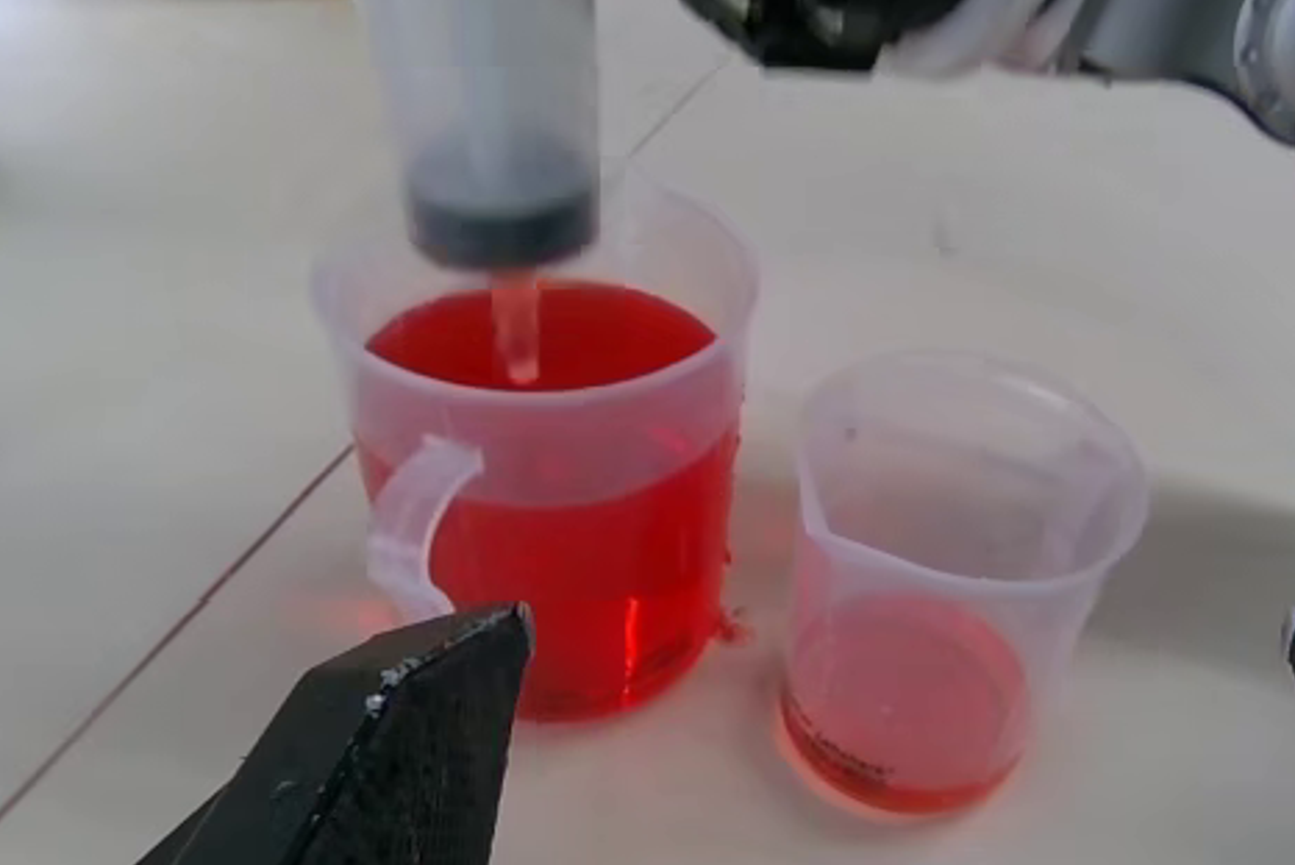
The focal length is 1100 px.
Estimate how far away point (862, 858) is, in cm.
25.4
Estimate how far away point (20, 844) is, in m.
0.232
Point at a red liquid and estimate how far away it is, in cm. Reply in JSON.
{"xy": [904, 702], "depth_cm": 23.3}
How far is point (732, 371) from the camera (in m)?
0.224
